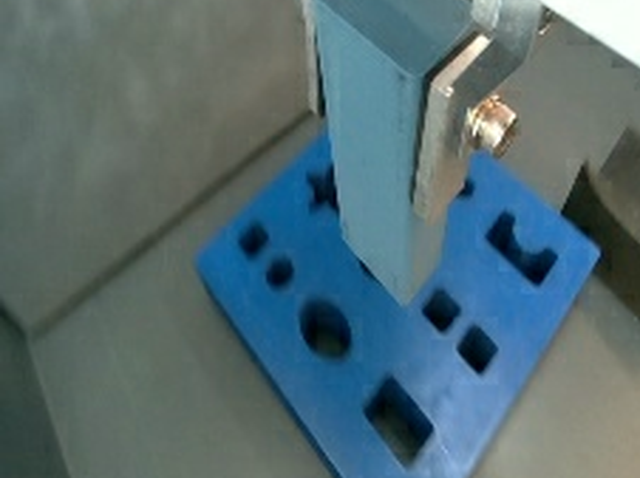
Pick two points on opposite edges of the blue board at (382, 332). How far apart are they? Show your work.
Real span ≈ 22.4 cm
Edge pixels: (298, 417), (524, 191)
Apparent span = sqrt((524 - 298)^2 + (417 - 191)^2) = 320 px
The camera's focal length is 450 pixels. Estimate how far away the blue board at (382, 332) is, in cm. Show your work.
Distance = focal length * real span / apparent span = 450 * 22.4 / 320 = 31.5 cm
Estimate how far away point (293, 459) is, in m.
0.328
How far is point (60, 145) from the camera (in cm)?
37.2
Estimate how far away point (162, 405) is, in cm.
34.7
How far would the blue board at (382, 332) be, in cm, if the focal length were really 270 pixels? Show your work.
Distance = focal length * real span / apparent span = 270 * 22.4 / 320 = 18.9 cm
